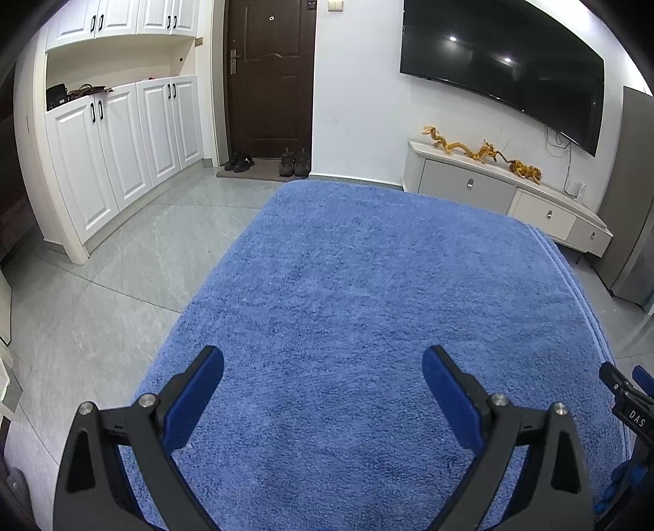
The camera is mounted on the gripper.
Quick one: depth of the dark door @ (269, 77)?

Looking through the camera, the dark door @ (269, 77) is about 1625 mm away.

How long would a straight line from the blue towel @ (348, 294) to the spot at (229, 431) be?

A string stretched from the blue towel @ (348, 294) to the spot at (229, 431) would measure 174 mm.

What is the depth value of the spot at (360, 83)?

The depth of the spot at (360, 83) is 1133 mm.

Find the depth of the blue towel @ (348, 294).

The camera sees the blue towel @ (348, 294) at a depth of 260 mm.

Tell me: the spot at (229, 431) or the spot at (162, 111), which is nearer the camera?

Of the spot at (229, 431) and the spot at (162, 111), nearest the camera position is the spot at (229, 431).

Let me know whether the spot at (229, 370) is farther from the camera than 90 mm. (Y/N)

Y

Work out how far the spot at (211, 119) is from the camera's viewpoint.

In this image, the depth of the spot at (211, 119) is roughly 1755 mm.

